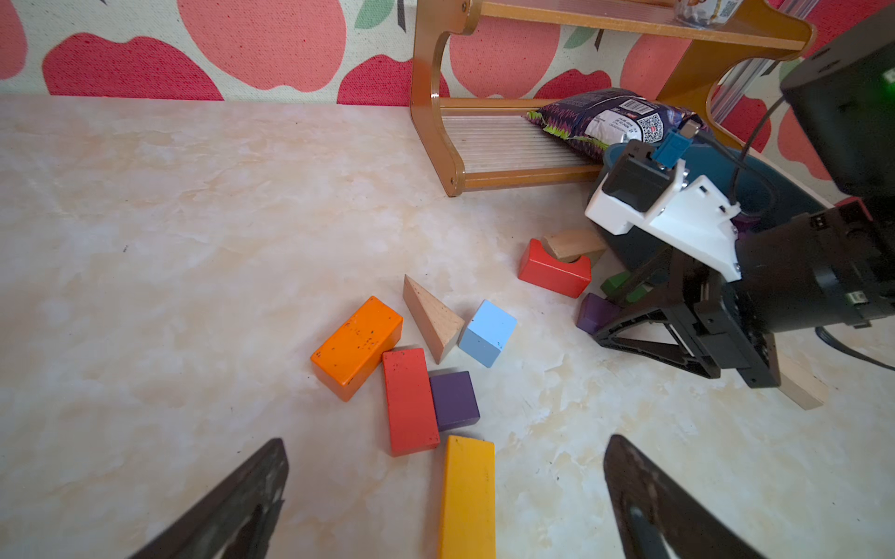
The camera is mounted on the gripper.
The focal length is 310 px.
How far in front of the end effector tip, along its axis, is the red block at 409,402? 82 millimeters.
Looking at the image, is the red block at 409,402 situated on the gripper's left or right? Left.
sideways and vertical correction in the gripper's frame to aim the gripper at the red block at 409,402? Left by 21 millimeters; down by 72 millimeters.
